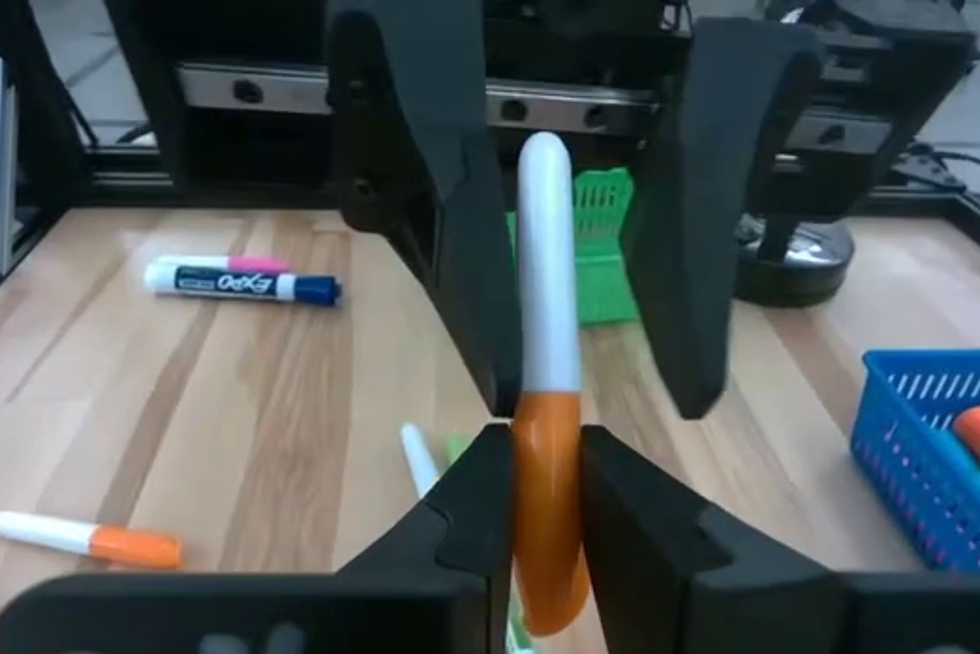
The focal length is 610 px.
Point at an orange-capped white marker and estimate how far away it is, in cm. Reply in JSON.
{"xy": [136, 547], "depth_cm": 24.3}
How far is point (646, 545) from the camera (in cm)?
6.9
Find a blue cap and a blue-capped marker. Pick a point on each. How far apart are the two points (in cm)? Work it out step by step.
Blue cap: at (316, 288), depth ≈ 37.5 cm
Blue-capped marker: at (169, 279), depth ≈ 37.6 cm
Difference across the image ≈ 9.2 cm
Depth difference = 37.6 - 37.5 = 0.1 cm
Distance = sqrt(difference across the image^2 + depth difference^2) = sqrt(9.2^2 + 0.1^2) = 9.2 cm
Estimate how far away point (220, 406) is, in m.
0.316
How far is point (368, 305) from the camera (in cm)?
38.8
